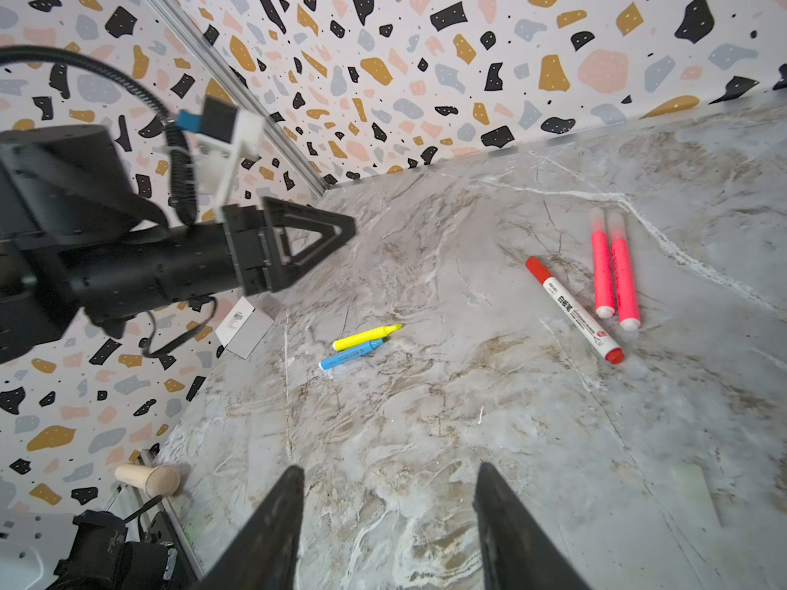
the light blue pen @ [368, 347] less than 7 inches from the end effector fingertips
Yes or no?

no

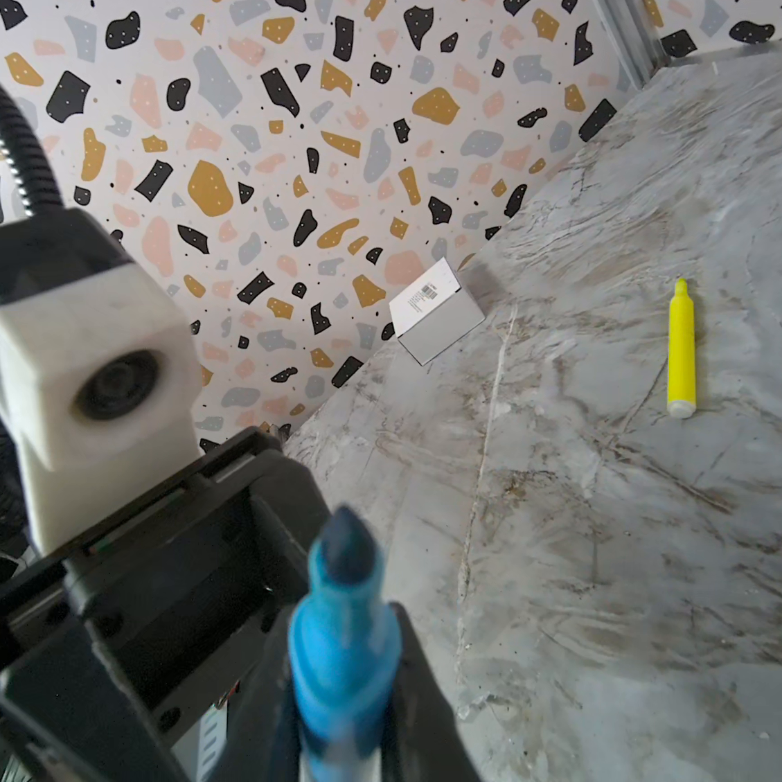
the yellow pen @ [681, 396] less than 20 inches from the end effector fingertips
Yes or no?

yes

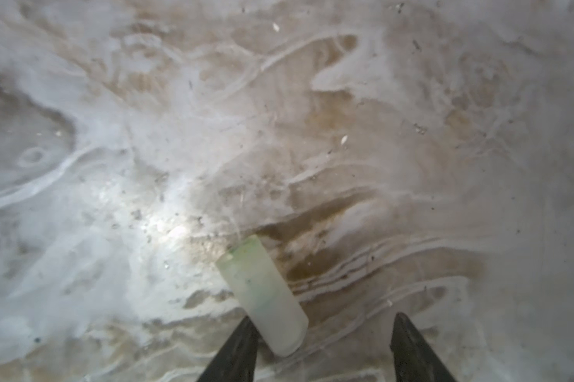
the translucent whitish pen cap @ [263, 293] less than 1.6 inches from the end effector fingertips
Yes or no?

yes

